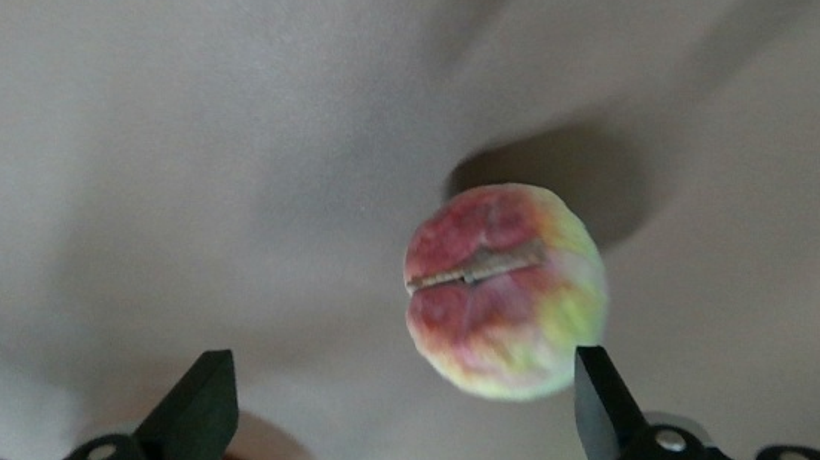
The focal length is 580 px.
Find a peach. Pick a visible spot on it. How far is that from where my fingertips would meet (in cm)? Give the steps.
Where the fingertips would meet: pixel (406, 359), depth ≈ 16.4 cm
Peach: pixel (505, 277), depth ≈ 18.4 cm
Ahead = object depth − fingertip depth = 18.4 − 16.4 = 2.0 cm
Right of the fingertips ≈ 3.0 cm
Down from the fingertips ≈ -1.9 cm
Total distance = √(ahead² + right² + down²) = √(2.0² + 3.0² + (-1.9)²) = 4.1 cm
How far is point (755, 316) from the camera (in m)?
0.27
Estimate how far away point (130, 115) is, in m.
0.23
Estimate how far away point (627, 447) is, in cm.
10.7
